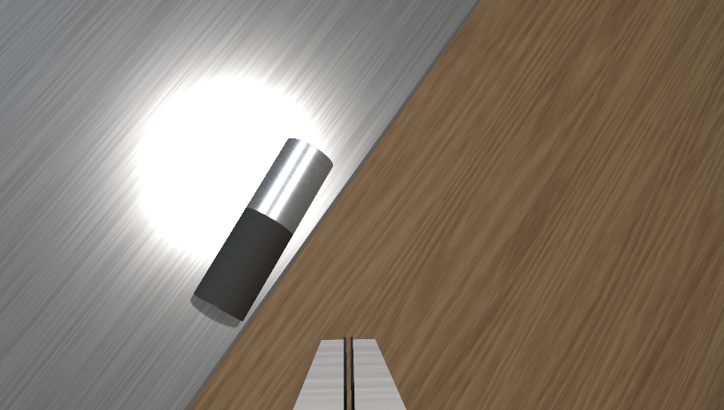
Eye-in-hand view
Give me the depth of point (82, 67). Answer in mm. Roughly is fine. Number only.
=> 237
Give me the depth of the battery seen at (265, 229). Answer in mm. Roughly is fine. Number only.
=> 228
Give me the depth of point (655, 320). Answer in mm. Roughly is fine. Number only.
=> 1183
Give me the depth of point (604, 38). Answer in mm. Roughly is fine. Number only.
=> 1227
Give me the depth of point (224, 79). Answer in mm. Roughly is fine. Number only.
=> 251
